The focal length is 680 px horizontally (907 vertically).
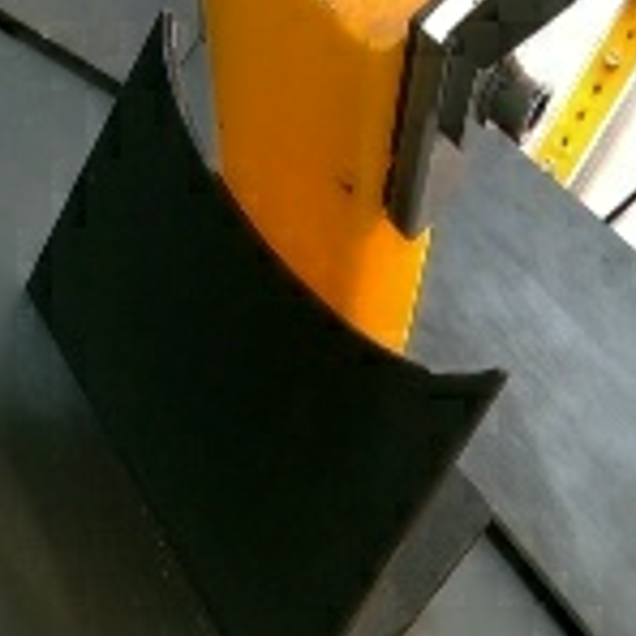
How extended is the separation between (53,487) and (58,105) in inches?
9.56

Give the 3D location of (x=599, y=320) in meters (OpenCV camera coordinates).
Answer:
(0.173, 0.000, 0.426)

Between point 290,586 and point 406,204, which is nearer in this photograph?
point 406,204

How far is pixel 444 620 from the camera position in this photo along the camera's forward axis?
9.75 inches

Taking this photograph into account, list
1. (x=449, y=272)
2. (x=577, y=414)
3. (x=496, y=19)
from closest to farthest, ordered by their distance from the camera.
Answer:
(x=496, y=19)
(x=577, y=414)
(x=449, y=272)

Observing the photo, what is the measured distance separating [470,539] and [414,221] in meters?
0.12

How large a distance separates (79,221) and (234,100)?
0.07 m

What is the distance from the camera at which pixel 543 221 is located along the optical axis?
1.524ft

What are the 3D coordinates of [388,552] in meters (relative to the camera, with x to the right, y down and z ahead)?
(0.014, 0.036, 0.143)

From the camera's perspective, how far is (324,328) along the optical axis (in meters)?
0.15

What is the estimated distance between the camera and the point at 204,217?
16.9cm

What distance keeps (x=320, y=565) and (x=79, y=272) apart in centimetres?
9.3

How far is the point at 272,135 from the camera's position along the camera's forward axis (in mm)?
142

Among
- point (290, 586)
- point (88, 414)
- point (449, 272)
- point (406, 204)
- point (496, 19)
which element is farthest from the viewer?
point (449, 272)

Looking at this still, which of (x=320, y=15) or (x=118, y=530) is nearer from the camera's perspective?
(x=320, y=15)

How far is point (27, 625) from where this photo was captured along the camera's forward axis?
0.393 feet

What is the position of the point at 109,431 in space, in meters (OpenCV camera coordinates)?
(-0.055, 0.022, 0.178)

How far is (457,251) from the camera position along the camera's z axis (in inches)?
17.31

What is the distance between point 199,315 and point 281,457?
35 millimetres

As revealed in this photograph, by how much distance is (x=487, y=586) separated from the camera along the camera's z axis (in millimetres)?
302

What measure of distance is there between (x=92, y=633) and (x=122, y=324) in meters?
0.07

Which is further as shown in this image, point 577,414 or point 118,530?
point 577,414

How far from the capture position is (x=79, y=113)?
1.201 feet
